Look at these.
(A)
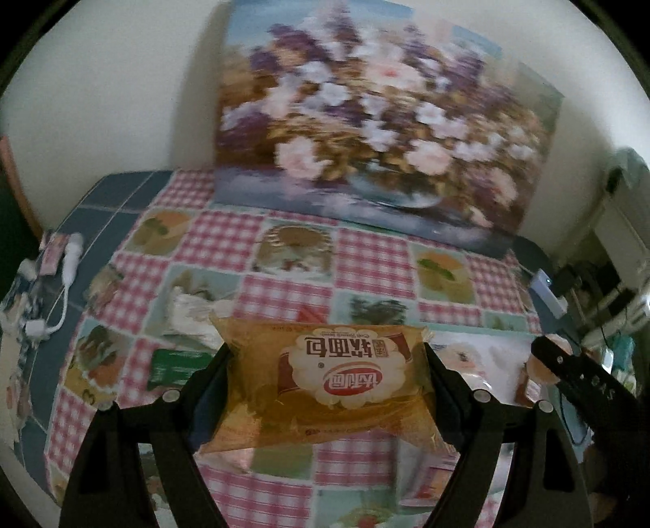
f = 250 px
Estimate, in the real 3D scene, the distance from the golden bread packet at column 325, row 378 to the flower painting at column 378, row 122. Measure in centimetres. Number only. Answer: 36.4
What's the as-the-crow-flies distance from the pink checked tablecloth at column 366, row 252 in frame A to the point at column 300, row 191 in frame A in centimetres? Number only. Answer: 14.9
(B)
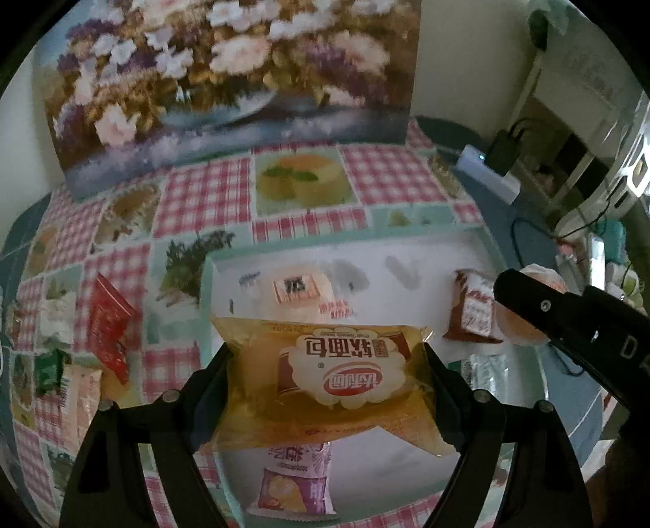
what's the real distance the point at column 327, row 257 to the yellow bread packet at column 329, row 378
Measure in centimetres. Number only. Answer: 15.9
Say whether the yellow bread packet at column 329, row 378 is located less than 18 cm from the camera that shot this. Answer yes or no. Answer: yes
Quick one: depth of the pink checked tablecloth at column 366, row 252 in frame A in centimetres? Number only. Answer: 38.7
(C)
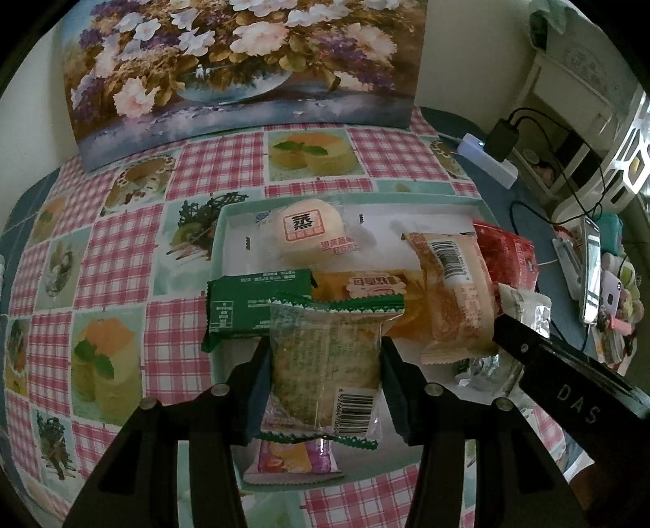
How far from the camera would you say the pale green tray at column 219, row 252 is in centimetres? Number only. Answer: 19.6
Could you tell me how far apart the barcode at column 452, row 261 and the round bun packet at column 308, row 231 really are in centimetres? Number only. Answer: 10.5
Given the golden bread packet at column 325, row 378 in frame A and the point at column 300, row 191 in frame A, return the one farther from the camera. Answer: point at column 300, row 191 in frame A
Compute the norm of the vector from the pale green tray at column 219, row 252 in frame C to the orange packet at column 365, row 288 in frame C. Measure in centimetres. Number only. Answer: 12.3
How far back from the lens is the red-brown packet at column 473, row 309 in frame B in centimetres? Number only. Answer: 19.5
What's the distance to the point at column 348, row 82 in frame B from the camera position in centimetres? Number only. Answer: 26.0
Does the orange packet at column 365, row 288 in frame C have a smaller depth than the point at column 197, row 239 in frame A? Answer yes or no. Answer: yes
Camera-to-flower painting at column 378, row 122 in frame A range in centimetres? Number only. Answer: 31.4
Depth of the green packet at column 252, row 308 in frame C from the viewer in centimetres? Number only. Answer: 15.3
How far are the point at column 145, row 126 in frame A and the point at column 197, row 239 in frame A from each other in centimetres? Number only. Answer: 35.8
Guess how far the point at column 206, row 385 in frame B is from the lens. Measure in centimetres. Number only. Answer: 7.4
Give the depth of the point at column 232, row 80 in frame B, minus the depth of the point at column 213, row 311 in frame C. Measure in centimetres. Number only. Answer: 7.6
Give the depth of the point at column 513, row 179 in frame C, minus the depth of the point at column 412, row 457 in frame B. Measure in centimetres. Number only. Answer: 14.4
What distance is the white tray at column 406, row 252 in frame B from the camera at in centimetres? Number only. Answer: 24.6
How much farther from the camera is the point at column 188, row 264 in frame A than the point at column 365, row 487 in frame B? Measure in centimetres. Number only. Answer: 18.5
